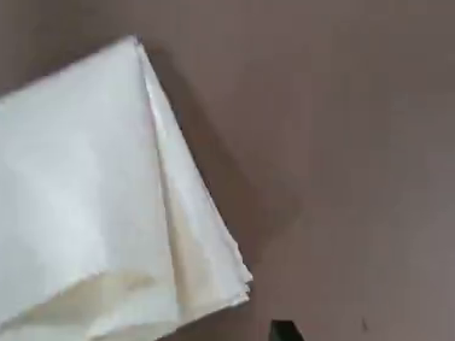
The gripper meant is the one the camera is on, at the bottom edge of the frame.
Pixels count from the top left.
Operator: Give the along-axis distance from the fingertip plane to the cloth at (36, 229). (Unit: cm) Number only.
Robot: 14.0
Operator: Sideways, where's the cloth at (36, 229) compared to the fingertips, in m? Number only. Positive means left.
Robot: 0.071
